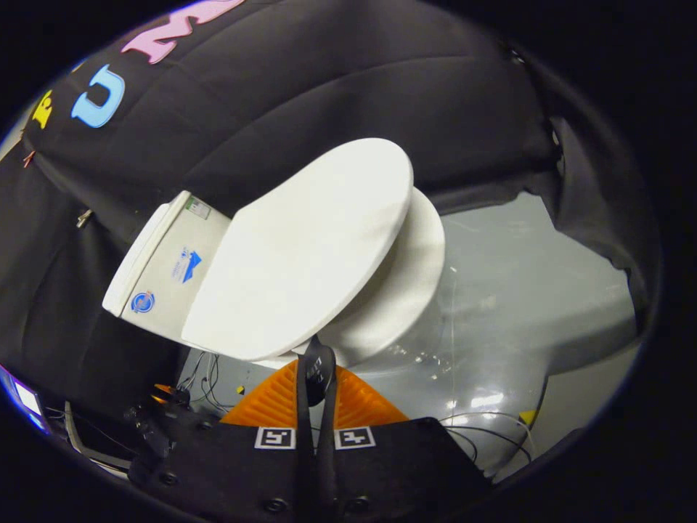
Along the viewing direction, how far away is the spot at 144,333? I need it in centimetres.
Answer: It's about 89.1 centimetres away.
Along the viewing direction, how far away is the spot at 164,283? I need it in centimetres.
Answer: It's about 37.2 centimetres away.
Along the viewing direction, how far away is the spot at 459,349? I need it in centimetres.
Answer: It's about 43.9 centimetres away.
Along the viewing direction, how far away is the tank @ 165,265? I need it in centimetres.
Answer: It's about 38.1 centimetres away.
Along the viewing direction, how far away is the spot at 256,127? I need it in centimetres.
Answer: It's about 50.3 centimetres away.
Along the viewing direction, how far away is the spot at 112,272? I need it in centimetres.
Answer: It's about 76.2 centimetres away.
